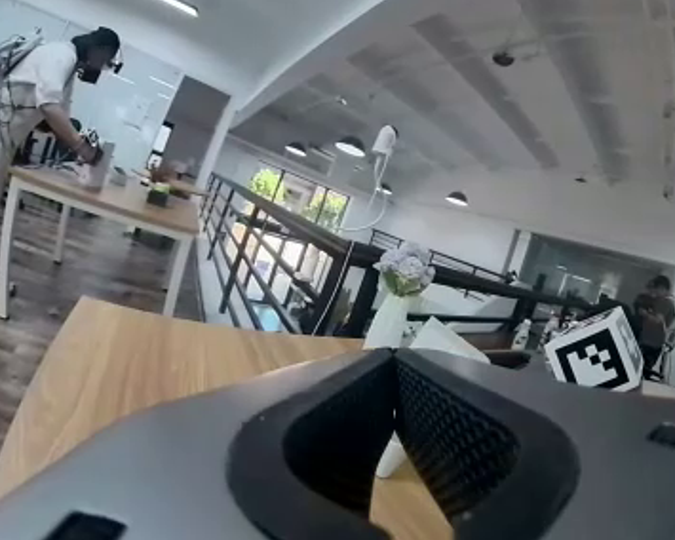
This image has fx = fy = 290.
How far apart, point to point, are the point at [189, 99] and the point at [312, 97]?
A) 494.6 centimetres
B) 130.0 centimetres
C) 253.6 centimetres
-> C)
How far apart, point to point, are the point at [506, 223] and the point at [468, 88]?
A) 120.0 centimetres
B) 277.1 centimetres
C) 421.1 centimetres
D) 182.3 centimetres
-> B)
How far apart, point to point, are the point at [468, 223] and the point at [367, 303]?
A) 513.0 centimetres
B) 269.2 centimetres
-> A)
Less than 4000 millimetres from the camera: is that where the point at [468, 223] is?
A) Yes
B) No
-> B)
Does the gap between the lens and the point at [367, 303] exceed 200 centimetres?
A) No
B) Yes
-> A)
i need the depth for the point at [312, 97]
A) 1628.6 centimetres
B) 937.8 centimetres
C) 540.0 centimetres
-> C)
